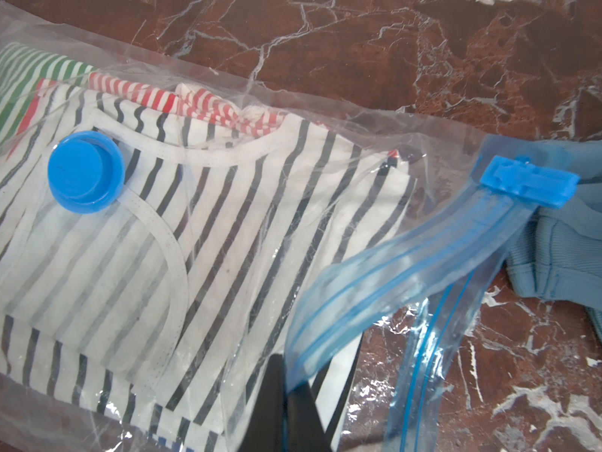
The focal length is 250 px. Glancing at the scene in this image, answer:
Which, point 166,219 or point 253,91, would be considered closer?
point 166,219

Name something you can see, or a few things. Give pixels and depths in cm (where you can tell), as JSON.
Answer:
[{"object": "blue zip strip", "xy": [393, 270]}, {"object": "round blue valve cap", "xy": [85, 171], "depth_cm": 15.0}]

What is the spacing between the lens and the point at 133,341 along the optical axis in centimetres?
15.5

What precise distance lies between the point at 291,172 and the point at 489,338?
17.7cm

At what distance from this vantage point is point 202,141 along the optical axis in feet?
0.582

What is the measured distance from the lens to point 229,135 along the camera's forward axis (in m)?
0.180

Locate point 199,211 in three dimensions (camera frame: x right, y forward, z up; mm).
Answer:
(-71, 171, 9)

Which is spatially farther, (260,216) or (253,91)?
(253,91)

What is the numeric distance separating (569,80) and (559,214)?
0.487 feet

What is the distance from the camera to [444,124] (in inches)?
9.00

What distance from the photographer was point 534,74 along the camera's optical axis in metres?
0.244

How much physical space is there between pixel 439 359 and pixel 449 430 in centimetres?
4.0

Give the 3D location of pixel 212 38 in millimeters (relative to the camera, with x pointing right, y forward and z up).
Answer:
(-89, 244, 174)

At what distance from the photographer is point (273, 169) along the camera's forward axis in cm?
17.7

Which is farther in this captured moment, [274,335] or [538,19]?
[538,19]

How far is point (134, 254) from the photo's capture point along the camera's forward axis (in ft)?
0.531

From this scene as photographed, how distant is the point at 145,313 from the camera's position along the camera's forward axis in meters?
0.158

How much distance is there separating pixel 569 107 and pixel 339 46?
20.7 cm
